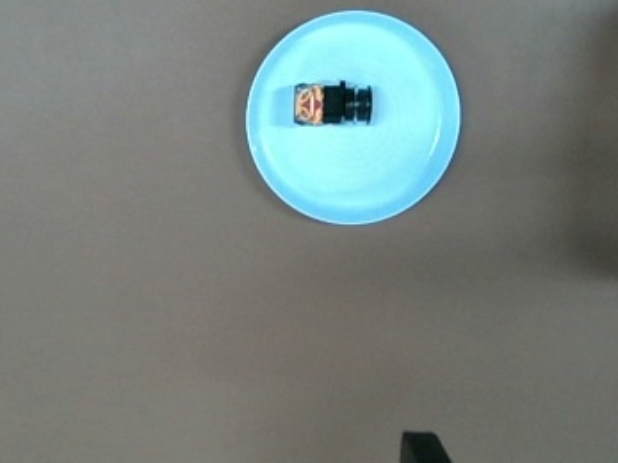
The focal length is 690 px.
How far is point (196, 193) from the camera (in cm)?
63.9
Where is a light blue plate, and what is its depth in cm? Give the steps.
Pixel: (339, 173)
Edge pixels: (277, 193), (429, 41)
Size in pixels = √((429 − 277)² + (193 − 41)²) = 215 px
Actual size ≈ 18.6 cm
Distance from the camera = focal length × actual size / size in pixels = 690 × 18.6 / 215 = 59.7 cm
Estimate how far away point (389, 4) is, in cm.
60.3
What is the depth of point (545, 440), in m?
0.669
